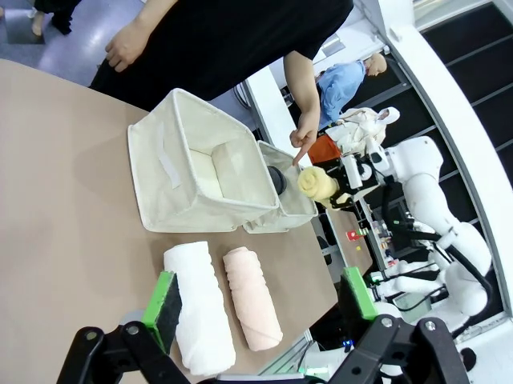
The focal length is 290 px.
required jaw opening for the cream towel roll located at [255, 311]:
7.4 centimetres.
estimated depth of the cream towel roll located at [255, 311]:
53.7 centimetres.
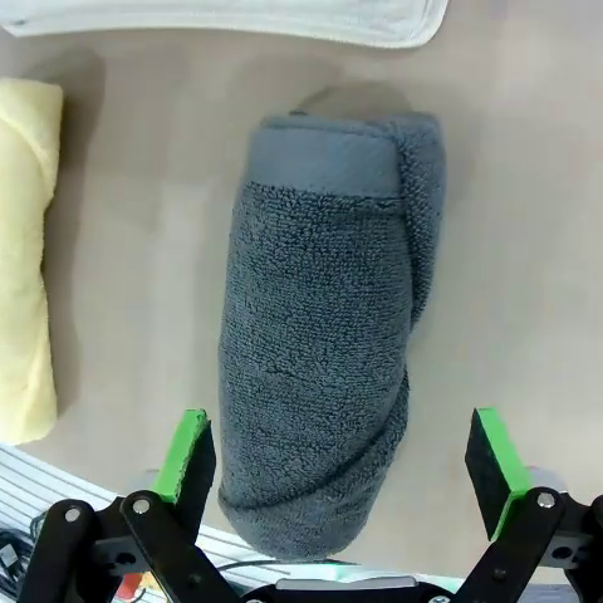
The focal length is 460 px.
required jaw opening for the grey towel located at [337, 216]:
7.5 centimetres.
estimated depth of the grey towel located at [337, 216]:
15.3 centimetres.
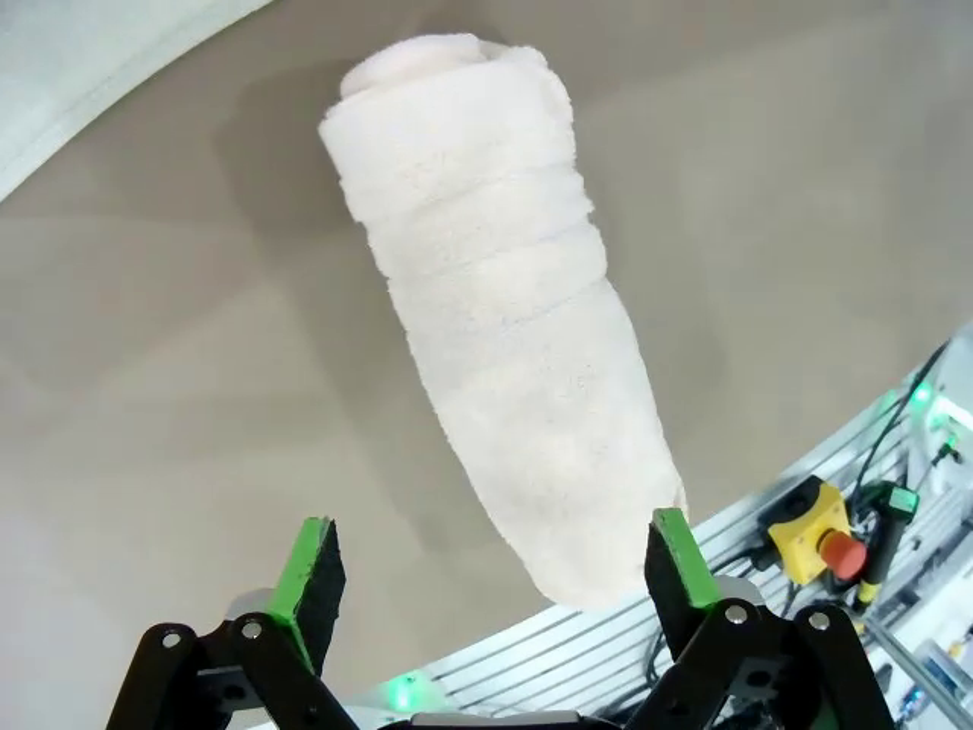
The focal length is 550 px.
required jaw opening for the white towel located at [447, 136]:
6.6 centimetres.
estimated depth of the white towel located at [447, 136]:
13.5 centimetres.
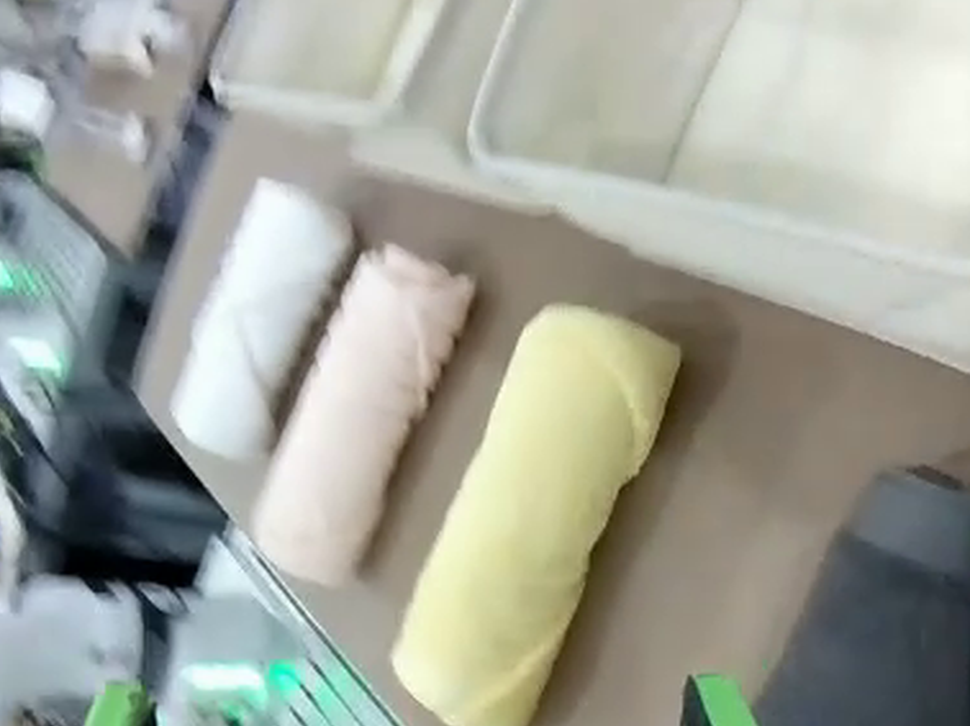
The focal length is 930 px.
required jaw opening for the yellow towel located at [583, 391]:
6.8 centimetres.
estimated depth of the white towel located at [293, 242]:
66.0 centimetres.
